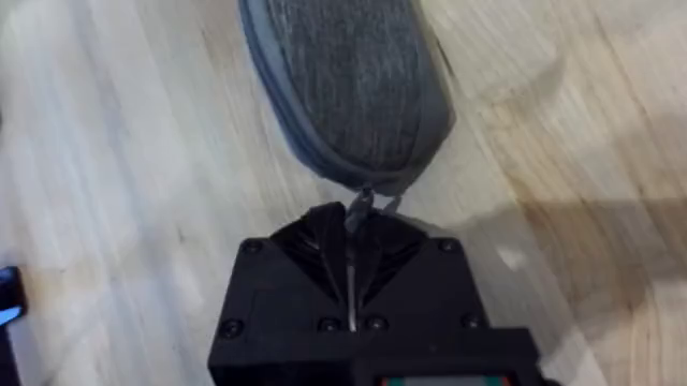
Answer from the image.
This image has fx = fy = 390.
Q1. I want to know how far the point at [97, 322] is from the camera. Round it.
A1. 12 in

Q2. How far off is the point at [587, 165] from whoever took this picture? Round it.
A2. 7 in

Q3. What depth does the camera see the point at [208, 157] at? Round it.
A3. 11 in

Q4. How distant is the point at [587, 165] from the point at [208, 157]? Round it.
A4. 9 in

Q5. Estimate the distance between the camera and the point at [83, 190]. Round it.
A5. 13 in

